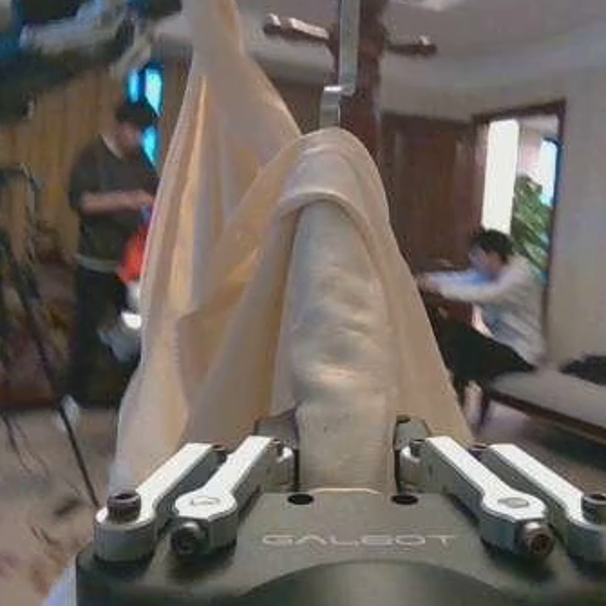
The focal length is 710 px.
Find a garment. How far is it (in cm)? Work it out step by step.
Position in the image: (509, 301)
Edges: (483, 320), (529, 265)
Size in pixels = sqrt((529 - 483)^2 + (320 - 265)^2) = 72 px
Real size ≈ 40.3 cm
Distance = focal length * real size / size in pixels = 710 * 40.3 / 72 = 397.4 cm
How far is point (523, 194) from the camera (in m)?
5.024
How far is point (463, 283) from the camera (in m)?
3.908
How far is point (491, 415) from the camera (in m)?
4.556
